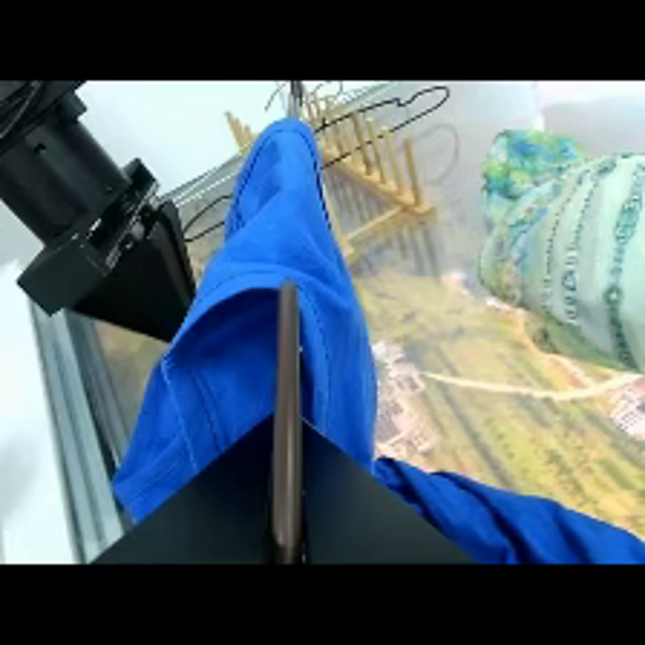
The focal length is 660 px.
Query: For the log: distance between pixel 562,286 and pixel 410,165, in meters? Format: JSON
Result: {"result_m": 0.289}
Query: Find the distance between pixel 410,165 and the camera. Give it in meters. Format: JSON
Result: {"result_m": 0.765}
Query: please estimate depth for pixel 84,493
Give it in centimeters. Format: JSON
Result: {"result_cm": 62.4}
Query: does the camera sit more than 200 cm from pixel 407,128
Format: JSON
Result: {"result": false}
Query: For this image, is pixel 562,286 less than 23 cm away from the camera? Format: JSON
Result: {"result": false}
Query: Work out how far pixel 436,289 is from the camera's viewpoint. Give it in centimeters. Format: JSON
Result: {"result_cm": 67.0}
